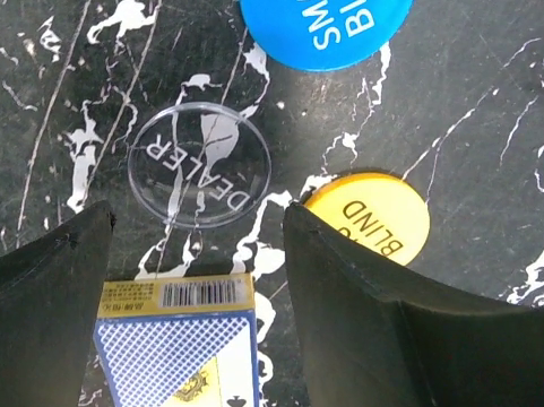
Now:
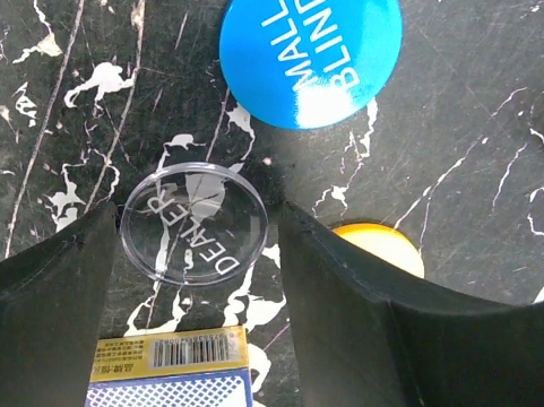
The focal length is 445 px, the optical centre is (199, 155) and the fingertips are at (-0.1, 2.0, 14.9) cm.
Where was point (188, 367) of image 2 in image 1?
[196, 308]
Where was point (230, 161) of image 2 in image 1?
[244, 103]
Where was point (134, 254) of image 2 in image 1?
[145, 201]
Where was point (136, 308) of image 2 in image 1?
[147, 251]
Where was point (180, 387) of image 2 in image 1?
[188, 326]
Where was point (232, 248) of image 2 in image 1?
[243, 186]
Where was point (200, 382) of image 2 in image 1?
[207, 322]
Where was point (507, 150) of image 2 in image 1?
[517, 103]
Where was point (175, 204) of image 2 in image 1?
[190, 144]
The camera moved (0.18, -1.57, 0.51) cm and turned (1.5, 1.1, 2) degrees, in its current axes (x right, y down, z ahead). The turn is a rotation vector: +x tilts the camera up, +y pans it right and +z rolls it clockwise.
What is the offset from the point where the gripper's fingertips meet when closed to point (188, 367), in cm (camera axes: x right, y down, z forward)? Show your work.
Match in image 1: (196, 308)
Lens distortion: small
Without the rotation = (196, 308) rotated by (-1.5, -1.1, -2) degrees = (193, 321)
Parallax in y = 321 - 367 = -46 px
Pixels from centre = 321 - 155 = 166 px
Depth = (focal length · move down - pixels from centre · move ahead) / parallax = (445 · (-1.57) - 166 · 0.51) / (-46) = (-698.65 - 84.66) / (-46) = -783.31 / (-46) = 17.0 cm
Right of the camera = (x - centre x) · depth / focal length = (188 - 199) · 17.0 / 445 = -0.4 cm
Down from the camera = (y - centre y) · depth / focal length = (367 - 155) · 17.0 / 445 = 8.1 cm
From the fingertips = (right, down, depth) - fingertips = (-0.4, 8.1, 17.0) - (-0.1, 2.0, 14.9) = (-0.3, 6.1, 2.1) cm
Between the fingers? no
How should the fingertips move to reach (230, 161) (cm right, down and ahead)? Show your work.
Match in image 1: (244, 103)
Lens distortion: small
Without the rotation = (244, 103) rotated by (-1.5, -1.1, -2) degrees = (234, 113)
Parallax in y = 113 - 161 = -48 px
Pixels from centre = 113 - 155 = -42 px
Depth = (focal length · move down - pixels from centre · move ahead) / parallax = (445 · (-1.57) - (-42) · 0.51) / (-48) = (-698.65 - (-21.42)) / (-48) = -677.23 / (-48) = 14.1 cm
Right of the camera = (x - centre x) · depth / focal length = (230 - 199) · 14.1 / 445 = 1.0 cm
Down from the camera = (y - centre y) · depth / focal length = (161 - 155) · 14.1 / 445 = 0.2 cm
From the fingertips = (right, down, depth) - fingertips = (1.0, 0.2, 14.1) - (-0.1, 2.0, 14.9) = (1.1, -1.8, -0.8) cm
Between the fingers? maybe
